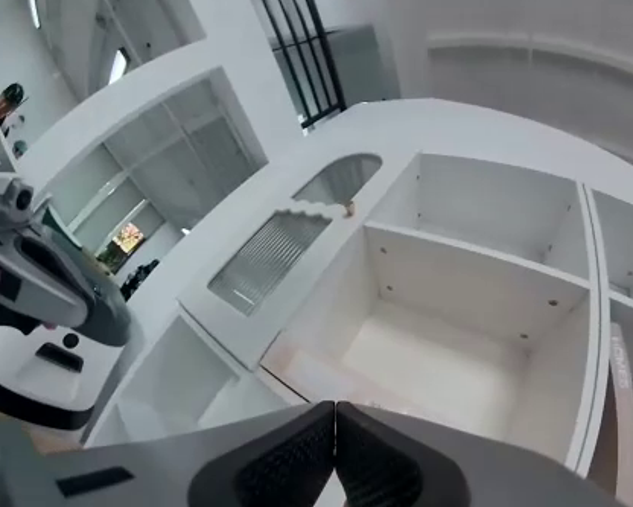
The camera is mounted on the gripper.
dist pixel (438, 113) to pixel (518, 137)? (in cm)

Just about 64.2 centimetres.

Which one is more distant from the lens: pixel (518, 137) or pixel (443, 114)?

The farther one is pixel (443, 114).

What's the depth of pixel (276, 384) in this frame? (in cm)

Approximately 26.6 centimetres.

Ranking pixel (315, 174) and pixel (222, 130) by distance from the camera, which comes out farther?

pixel (222, 130)

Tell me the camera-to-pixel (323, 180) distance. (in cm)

I'd estimate 59.2 centimetres.

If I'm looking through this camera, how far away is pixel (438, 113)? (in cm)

142.4 centimetres.

